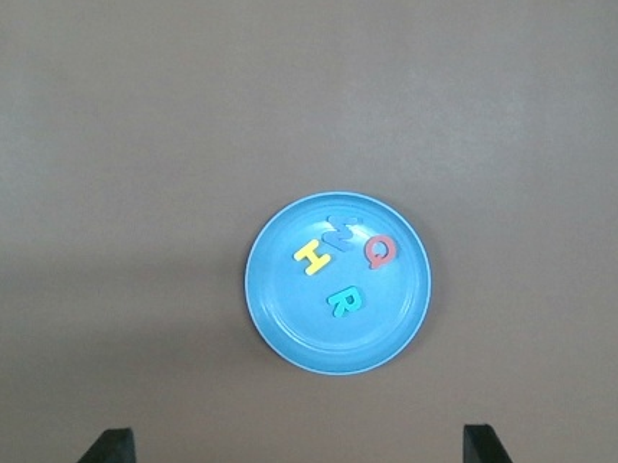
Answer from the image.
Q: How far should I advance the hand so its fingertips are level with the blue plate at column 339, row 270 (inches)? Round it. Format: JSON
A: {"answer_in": 18}
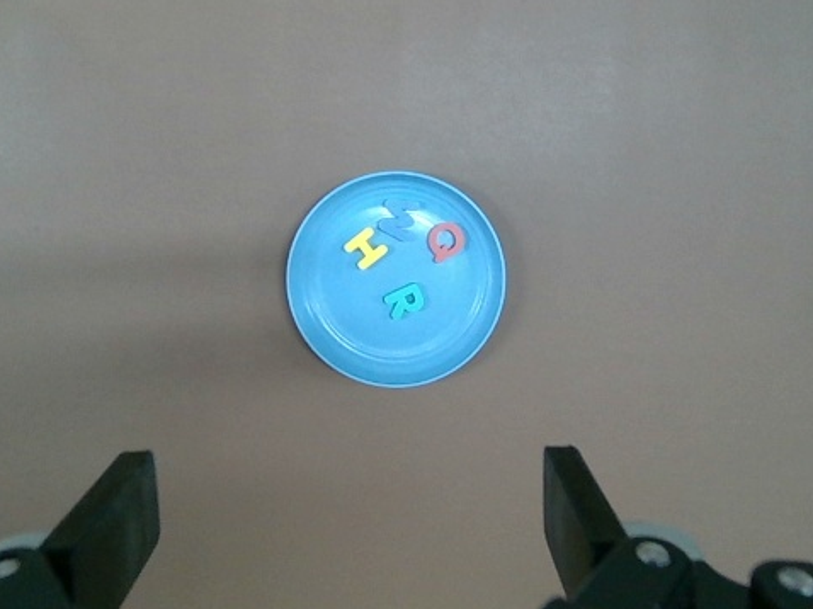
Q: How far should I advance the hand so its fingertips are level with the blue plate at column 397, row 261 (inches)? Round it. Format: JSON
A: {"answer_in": 18}
